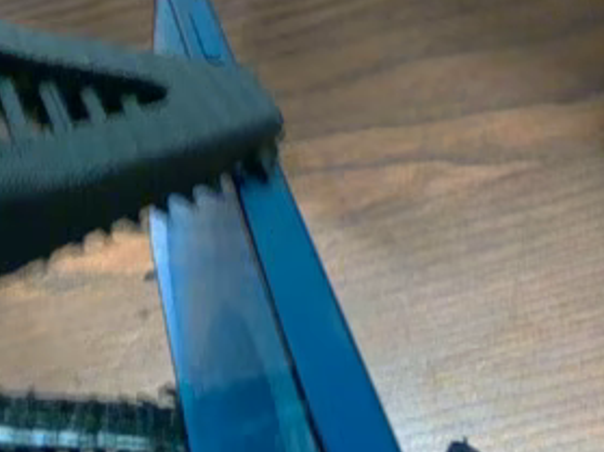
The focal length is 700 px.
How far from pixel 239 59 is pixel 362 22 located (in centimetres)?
5.1

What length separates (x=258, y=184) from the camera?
0.293 feet

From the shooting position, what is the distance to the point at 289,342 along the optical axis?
7.1 centimetres

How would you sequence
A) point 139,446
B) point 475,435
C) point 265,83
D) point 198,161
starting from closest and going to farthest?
1. point 198,161
2. point 139,446
3. point 475,435
4. point 265,83

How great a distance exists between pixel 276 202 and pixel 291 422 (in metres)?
0.028

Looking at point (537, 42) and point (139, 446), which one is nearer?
point (139, 446)

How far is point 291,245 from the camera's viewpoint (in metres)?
0.082

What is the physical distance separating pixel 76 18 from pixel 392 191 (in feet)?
0.489

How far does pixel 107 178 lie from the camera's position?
0.073 metres

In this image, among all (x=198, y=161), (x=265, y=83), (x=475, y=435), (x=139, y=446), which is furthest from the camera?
(x=265, y=83)

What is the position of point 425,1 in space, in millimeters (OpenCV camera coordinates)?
(49, -89, 287)

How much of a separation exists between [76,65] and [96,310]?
0.676 ft

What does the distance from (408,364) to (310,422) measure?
209mm

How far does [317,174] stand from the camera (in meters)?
0.280

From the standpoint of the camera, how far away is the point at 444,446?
26.3 cm

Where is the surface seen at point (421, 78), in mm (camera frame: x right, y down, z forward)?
(46, -57, 282)

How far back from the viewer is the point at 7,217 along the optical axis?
6.6 centimetres

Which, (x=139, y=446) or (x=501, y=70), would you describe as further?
(x=501, y=70)

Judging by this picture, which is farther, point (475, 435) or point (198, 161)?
point (475, 435)

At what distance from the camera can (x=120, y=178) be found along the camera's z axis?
0.075 metres

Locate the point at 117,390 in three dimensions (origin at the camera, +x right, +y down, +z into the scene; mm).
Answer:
(-73, 65, 272)

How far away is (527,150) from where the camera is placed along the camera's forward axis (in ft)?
0.908

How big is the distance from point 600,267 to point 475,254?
0.153ft
